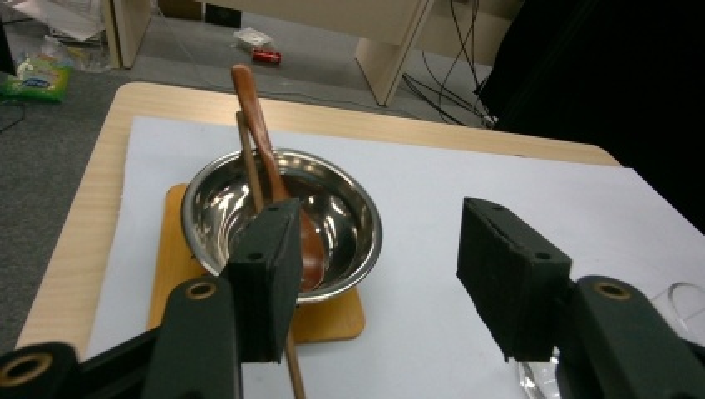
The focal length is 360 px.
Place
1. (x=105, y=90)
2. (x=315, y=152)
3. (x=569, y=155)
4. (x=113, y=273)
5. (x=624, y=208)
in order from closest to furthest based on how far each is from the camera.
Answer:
(x=113, y=273)
(x=315, y=152)
(x=624, y=208)
(x=569, y=155)
(x=105, y=90)

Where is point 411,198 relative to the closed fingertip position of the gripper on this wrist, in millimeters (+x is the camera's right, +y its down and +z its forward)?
(53, -9, 263)

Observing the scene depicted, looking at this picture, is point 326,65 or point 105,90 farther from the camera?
point 326,65

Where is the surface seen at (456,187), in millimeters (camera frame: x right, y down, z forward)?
(121, -15, 416)

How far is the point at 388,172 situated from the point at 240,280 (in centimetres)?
33.6

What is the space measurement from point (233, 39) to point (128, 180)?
1974 mm

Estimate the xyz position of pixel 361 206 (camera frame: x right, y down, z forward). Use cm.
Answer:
(0.8, 0.5, 27.8)

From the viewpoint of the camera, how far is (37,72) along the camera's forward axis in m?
1.284

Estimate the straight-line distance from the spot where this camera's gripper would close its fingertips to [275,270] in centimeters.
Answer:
4.9

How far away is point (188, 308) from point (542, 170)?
537 millimetres

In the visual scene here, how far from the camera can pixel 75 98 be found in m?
1.280

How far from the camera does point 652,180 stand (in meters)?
1.175

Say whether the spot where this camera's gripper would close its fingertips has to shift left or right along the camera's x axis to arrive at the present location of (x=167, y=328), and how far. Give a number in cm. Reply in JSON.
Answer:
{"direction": "left", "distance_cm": 3.9}

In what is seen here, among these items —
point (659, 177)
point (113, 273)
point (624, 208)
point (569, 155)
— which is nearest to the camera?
point (113, 273)

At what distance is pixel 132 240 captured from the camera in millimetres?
255

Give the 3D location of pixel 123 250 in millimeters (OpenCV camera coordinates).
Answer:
(-158, 35, 248)

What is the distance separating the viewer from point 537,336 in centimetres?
7.5

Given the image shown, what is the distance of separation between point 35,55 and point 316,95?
1130 mm

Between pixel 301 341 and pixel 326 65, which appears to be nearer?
pixel 301 341

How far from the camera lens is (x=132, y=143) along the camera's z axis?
0.316 meters

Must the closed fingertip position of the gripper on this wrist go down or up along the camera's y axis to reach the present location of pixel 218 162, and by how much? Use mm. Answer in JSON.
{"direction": "up", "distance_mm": 35}

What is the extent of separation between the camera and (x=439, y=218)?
0.369 meters

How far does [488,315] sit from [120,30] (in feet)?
5.750

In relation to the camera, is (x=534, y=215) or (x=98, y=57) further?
(x=98, y=57)

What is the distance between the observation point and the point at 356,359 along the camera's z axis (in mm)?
242

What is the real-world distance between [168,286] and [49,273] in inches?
3.34

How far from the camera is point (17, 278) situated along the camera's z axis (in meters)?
0.819
